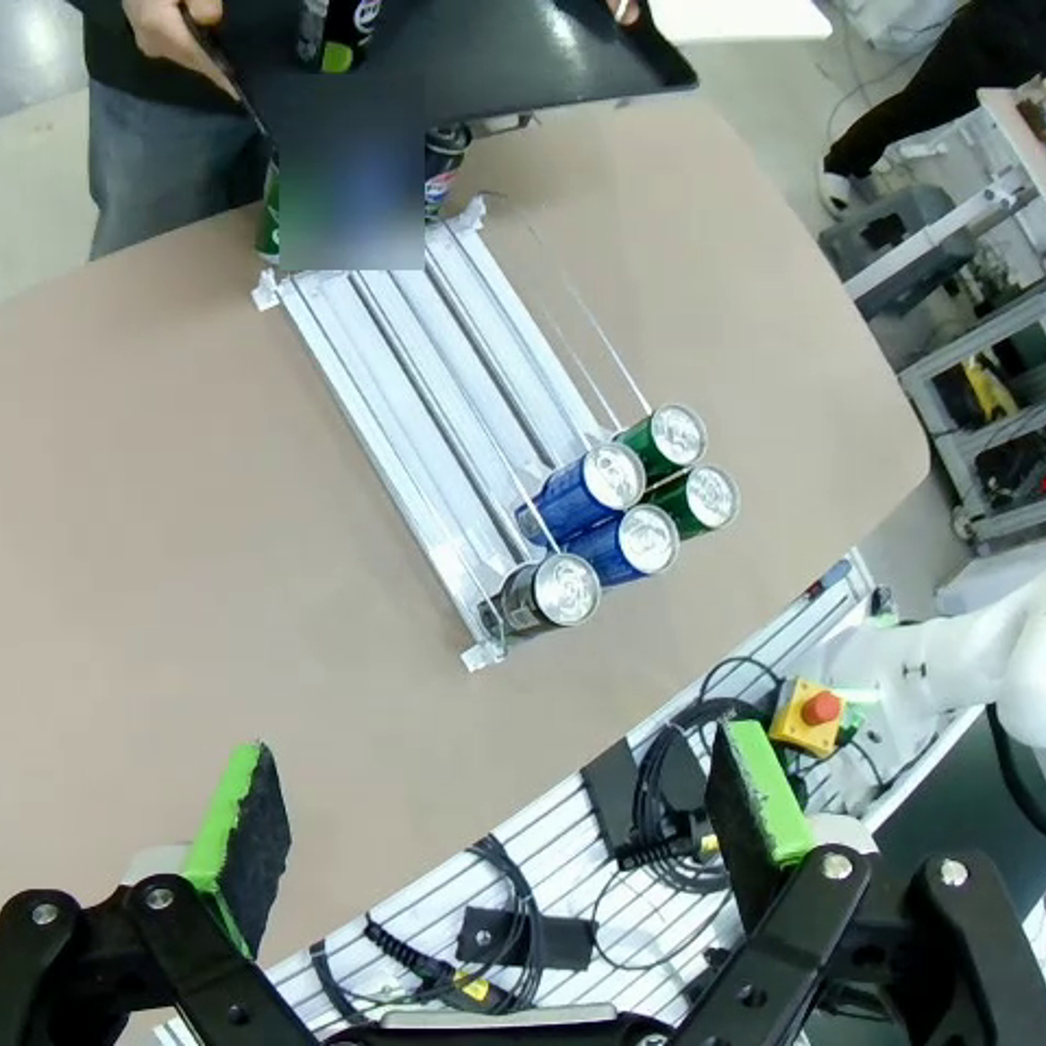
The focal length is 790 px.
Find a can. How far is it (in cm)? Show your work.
Location: (596, 489)
Endpoints: (564, 469), (599, 525)
Span in pixels = sqrt((599 - 564)**2 + (525 - 469)**2) = 66 px
Physical span ~ 5.0 cm
Depth = focal length * physical span / span in pixels = 790 * 5.0 / 66 = 59.8 cm
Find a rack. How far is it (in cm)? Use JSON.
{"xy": [465, 408], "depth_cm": 70.0}
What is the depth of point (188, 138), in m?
0.736
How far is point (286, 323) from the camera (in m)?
0.670
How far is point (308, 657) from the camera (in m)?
0.616
